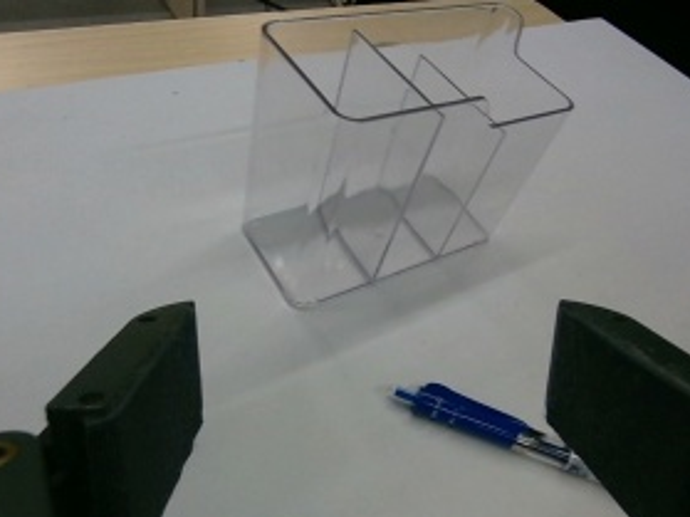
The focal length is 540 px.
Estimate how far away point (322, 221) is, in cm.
19.9
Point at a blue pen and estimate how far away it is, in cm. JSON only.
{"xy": [434, 401], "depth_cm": 21.7}
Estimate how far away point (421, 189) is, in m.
0.214
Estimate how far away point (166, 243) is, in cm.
25.0
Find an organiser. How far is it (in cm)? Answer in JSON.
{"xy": [409, 115], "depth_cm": 17.4}
